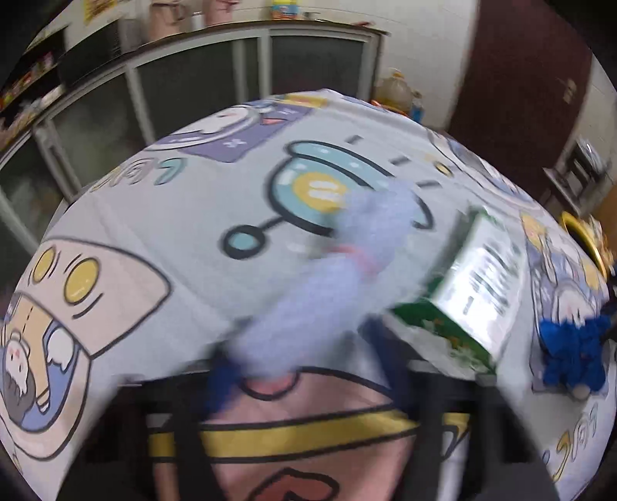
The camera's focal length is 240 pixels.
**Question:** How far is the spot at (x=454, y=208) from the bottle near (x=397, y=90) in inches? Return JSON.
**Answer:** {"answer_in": 62.8}

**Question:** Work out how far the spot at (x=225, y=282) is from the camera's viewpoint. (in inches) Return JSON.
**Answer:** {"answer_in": 5.5}

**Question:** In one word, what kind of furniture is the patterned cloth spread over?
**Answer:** Table

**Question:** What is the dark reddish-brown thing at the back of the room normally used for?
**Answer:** Entering or leaving a room

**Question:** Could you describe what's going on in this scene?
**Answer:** A gripper with dark fingers is over a table covered with a cartoon-print cloth, with a blurry pale lavender item with a pinkish band between its fingers. A white and green box and a bright blue item lie to the right. Cabinets with a counter and a dark reddish-brown door are in the background.

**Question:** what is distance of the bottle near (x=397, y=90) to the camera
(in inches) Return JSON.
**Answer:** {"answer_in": 48.3}

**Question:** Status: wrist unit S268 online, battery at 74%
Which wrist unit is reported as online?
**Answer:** S268

